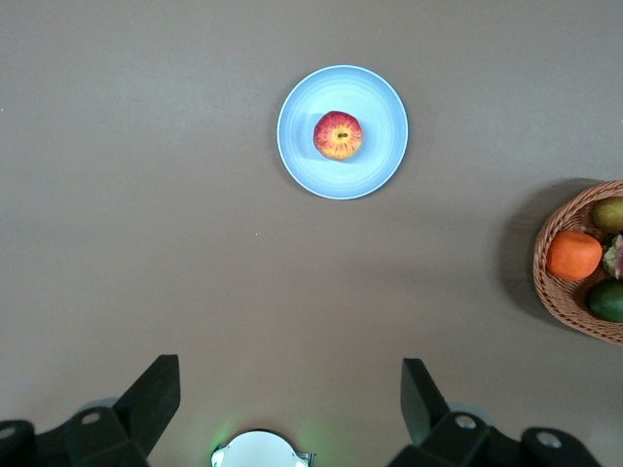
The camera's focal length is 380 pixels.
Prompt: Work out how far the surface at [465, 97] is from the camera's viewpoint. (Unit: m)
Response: 0.58 meters

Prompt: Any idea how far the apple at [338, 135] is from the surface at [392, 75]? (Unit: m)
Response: 0.14 meters

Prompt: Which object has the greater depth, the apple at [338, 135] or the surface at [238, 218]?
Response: the surface at [238, 218]

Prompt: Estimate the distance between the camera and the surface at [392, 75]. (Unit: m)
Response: 0.58 meters

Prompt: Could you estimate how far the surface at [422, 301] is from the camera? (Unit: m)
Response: 0.66 meters

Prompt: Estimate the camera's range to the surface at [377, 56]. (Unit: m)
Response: 0.57 meters

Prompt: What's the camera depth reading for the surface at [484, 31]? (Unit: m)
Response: 0.56 meters

